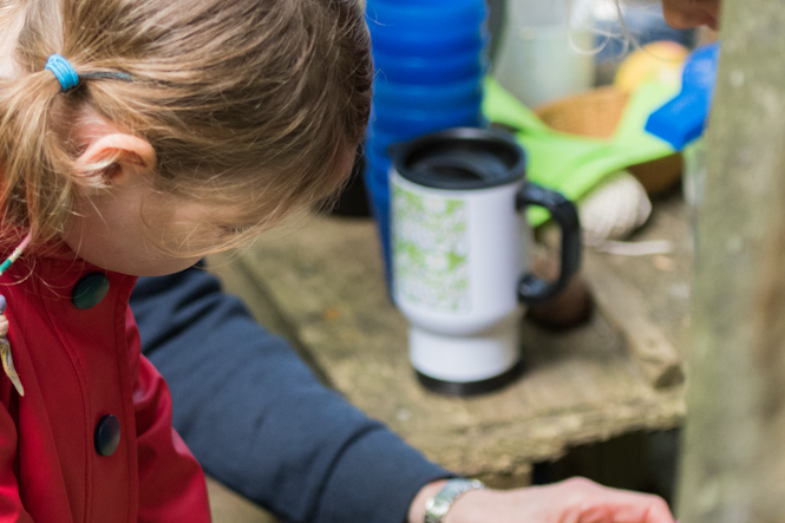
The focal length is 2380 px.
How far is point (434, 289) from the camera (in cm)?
153.5
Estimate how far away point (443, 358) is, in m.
1.568
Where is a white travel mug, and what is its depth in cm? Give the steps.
Location: (469, 255)
Edges: (469, 129), (469, 394)
Apparent size = 394 - 129 = 265 px
Actual size ≈ 17.0 cm
Depth = focal length × actual size / apparent size = 2380 × 17.0 / 265 = 152.7 cm
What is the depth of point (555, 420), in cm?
154.5
